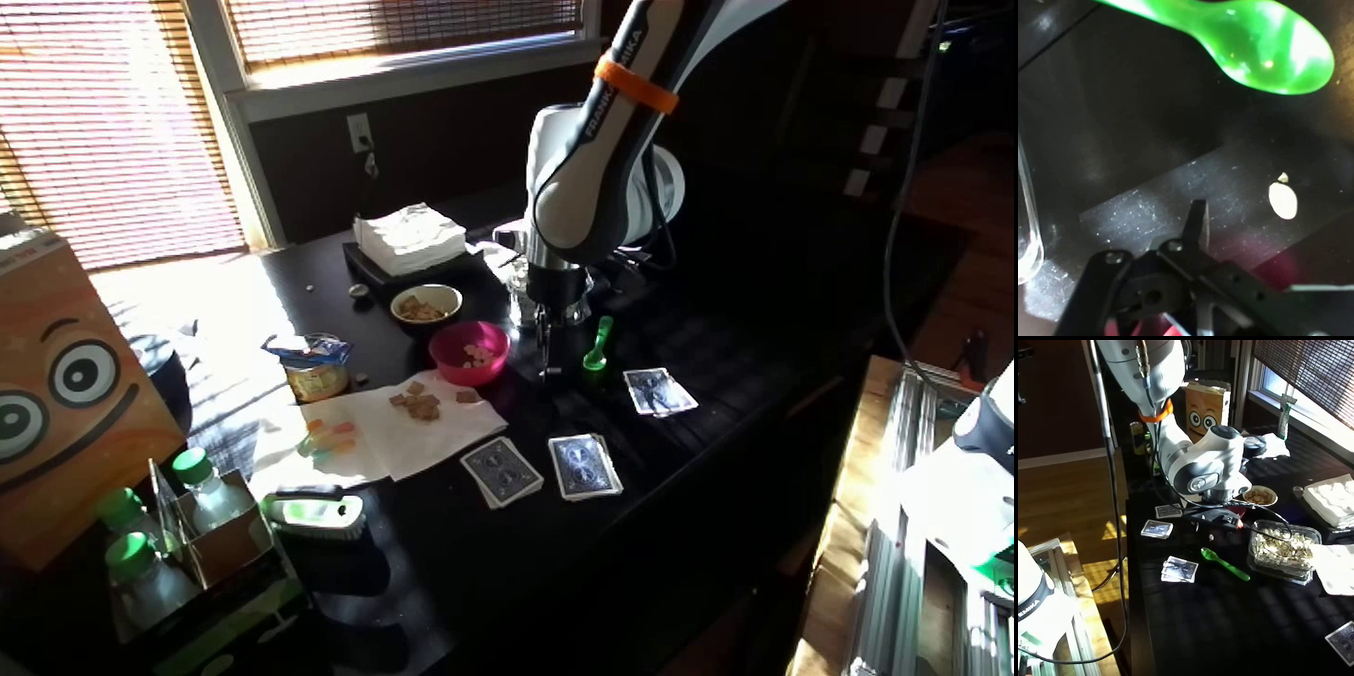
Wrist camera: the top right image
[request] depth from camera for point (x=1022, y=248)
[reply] 18.5 cm
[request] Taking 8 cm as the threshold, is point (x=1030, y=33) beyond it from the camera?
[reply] yes
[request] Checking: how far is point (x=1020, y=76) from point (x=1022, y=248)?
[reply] 8.5 cm
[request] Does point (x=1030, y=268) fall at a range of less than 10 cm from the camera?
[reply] no
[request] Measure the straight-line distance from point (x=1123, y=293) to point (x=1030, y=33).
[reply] 11.0 cm
